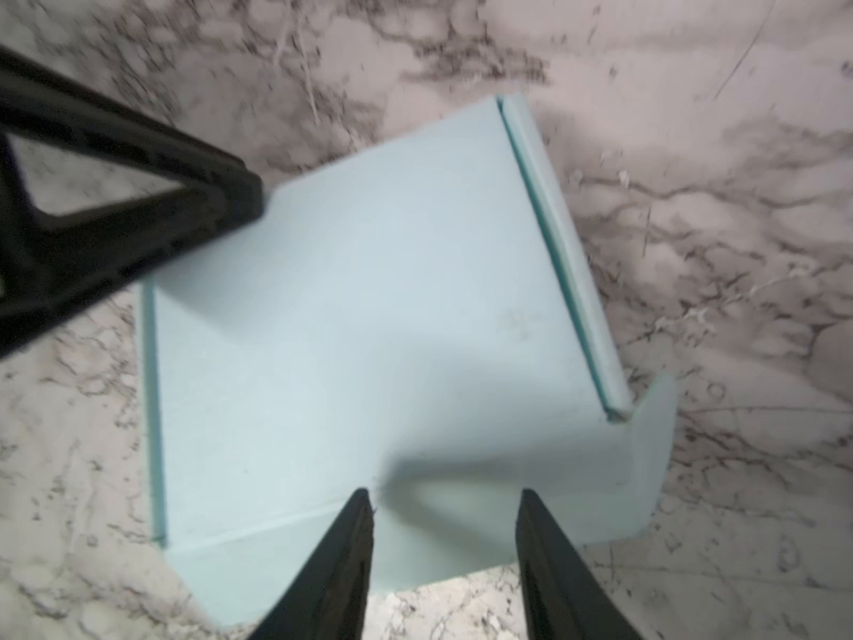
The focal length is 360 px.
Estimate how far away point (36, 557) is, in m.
0.174
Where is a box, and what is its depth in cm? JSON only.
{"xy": [364, 332], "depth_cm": 11.2}
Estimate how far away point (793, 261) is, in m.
0.129
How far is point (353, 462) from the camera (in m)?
0.106
